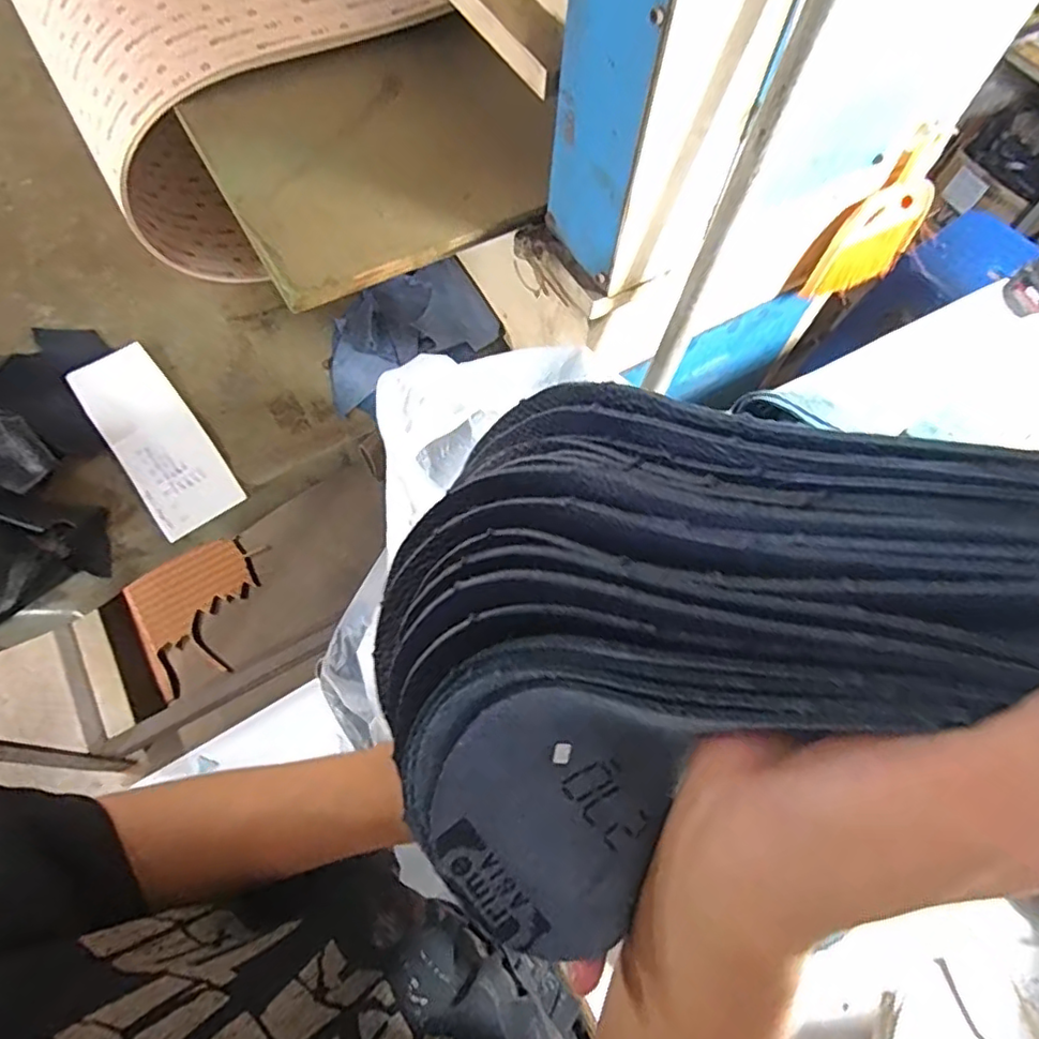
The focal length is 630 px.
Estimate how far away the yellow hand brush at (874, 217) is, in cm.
74.4
